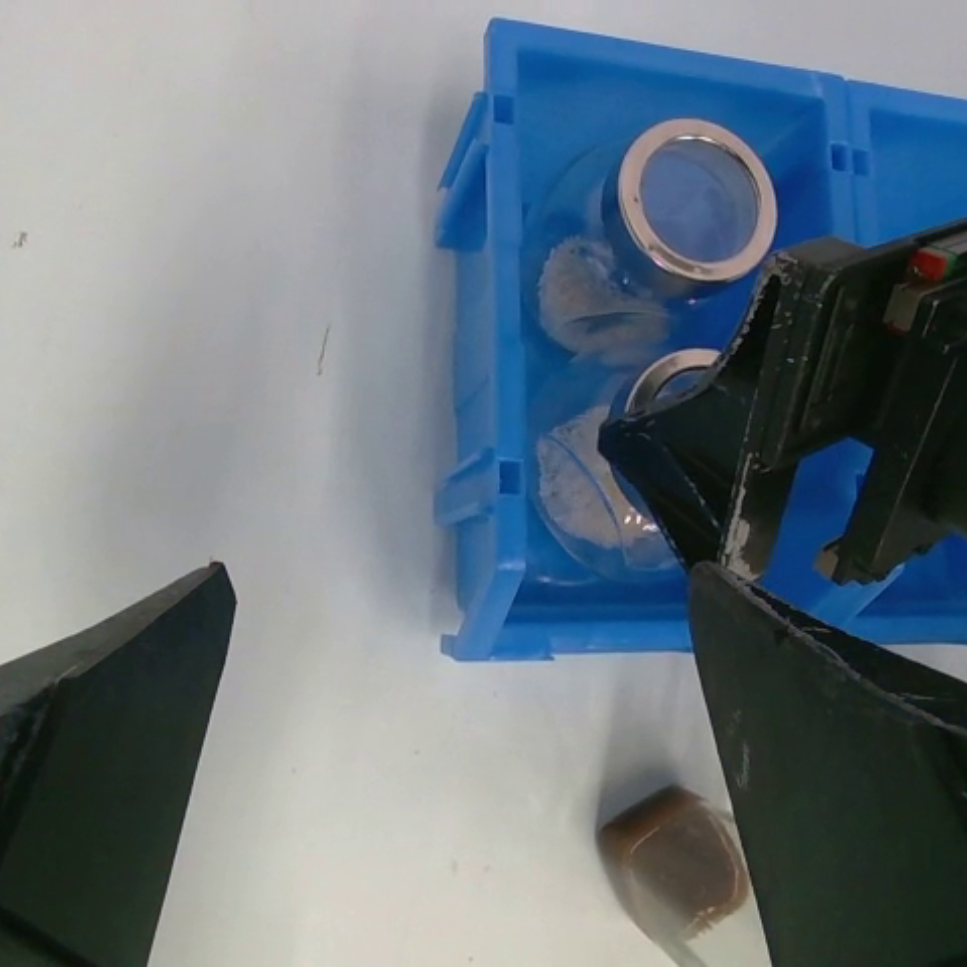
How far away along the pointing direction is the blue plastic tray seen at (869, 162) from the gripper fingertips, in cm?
22.4 cm
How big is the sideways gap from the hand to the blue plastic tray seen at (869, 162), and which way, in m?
0.167 m to the right
